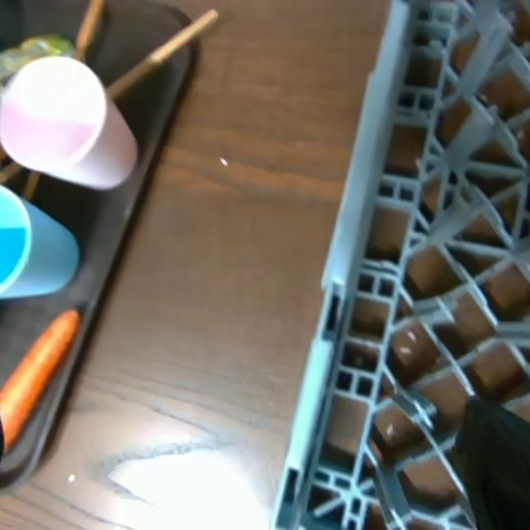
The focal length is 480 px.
> For a grab at the centre of this view, which way would the grab be too far relative to the light blue cup located at x=0, y=251, left or right?
right
> Should someone behind the camera, looking the same way, grab the pink cup located at x=67, y=138 with their left or right hand if they want to reach across their body?
right
> Should someone push the pink cup located at x=67, y=138 rightward, as the camera sees it, to bring it within the gripper's reach?
yes
> In a y-up frame laid over the photo, is the y component of the offset vector from the light blue cup located at x=0, y=251 toward the pink cup located at x=67, y=138 positive or negative?
positive
> If I poke the light blue cup located at x=0, y=251 on its right side, will it slide toward the centre of the photo?
no
